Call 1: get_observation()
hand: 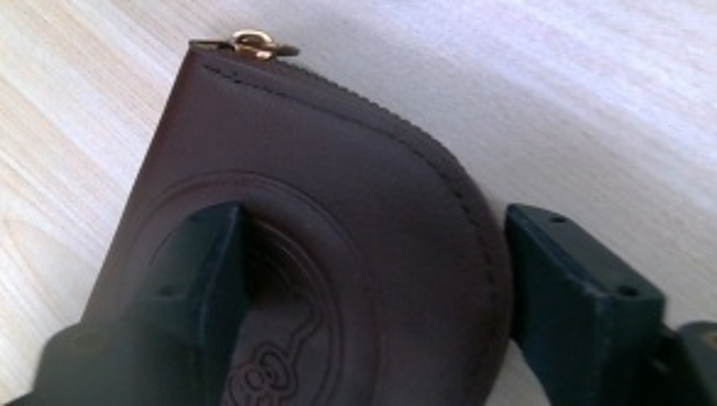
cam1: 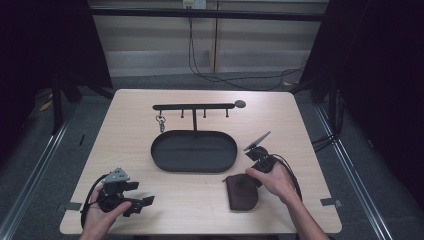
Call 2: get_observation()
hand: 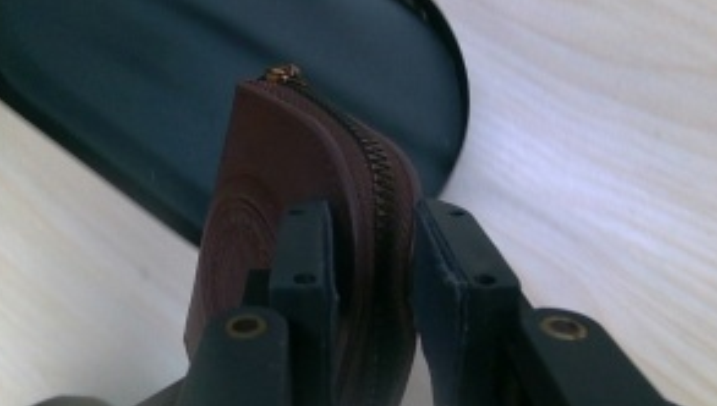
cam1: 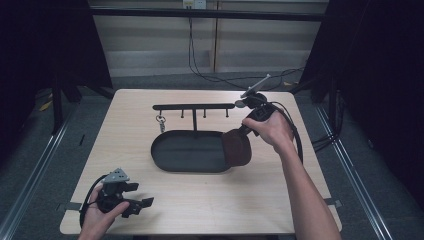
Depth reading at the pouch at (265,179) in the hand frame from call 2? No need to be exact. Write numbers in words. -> One hundred thirty-three millimetres.
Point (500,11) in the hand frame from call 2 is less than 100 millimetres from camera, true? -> No.
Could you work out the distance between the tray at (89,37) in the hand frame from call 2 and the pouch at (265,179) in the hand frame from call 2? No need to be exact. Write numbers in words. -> Two hundred six millimetres.
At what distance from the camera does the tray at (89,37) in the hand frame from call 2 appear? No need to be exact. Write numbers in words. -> Two hundred seventy-seven millimetres.
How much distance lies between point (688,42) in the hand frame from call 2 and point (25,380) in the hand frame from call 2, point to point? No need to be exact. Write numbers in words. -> Three hundred sixty-eight millimetres.
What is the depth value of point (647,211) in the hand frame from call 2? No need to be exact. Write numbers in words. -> Two hundred forty millimetres.
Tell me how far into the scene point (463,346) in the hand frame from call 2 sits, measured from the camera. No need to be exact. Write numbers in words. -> Seventy-six millimetres.
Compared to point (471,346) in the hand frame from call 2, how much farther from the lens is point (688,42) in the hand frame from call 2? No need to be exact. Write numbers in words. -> One hundred sixty-three millimetres.
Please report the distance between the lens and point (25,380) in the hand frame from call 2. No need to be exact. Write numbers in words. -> Two hundred seventy-eight millimetres.
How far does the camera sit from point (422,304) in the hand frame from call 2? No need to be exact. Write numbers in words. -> Ninety-five millimetres.
